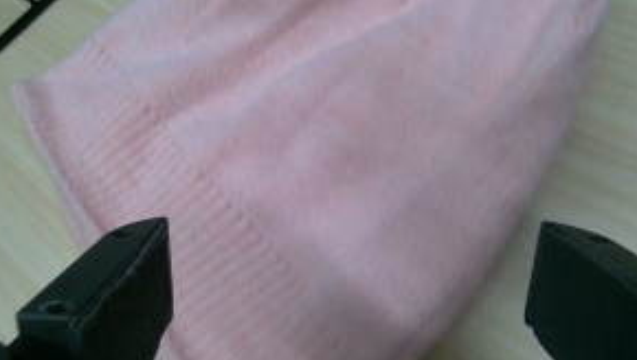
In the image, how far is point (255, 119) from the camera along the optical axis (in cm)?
16.8

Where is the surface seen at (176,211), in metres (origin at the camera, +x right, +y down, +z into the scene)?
(-0.049, 0.011, 0.162)

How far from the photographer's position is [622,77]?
0.566 feet

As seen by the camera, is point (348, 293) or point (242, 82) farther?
point (242, 82)

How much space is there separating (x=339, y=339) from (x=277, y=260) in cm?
3.1

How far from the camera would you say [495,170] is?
0.482ft

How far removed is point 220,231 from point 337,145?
48 mm

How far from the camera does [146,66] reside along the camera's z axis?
0.188 m

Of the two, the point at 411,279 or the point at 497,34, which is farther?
the point at 497,34

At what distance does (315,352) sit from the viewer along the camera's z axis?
0.135 m

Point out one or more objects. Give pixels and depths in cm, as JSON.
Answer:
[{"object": "brim", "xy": [348, 350], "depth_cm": 13.4}]

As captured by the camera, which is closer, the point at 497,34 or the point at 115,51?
the point at 497,34

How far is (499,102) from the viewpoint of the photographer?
152 millimetres

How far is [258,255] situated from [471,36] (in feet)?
0.332

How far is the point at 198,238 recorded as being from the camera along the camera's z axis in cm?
15.6

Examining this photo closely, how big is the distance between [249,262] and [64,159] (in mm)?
87

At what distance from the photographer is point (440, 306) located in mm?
136

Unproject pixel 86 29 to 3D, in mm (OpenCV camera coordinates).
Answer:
(-121, -78, 249)
